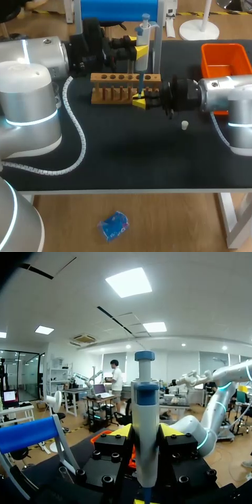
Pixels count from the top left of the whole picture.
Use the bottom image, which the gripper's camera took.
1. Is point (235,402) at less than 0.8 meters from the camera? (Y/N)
N
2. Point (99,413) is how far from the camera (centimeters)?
~258.1 centimeters
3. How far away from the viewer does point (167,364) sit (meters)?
~4.768 meters
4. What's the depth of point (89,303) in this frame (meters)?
~1.845 meters
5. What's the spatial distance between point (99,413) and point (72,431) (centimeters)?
~83.1 centimeters
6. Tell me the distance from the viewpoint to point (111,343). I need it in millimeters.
~4315 millimeters
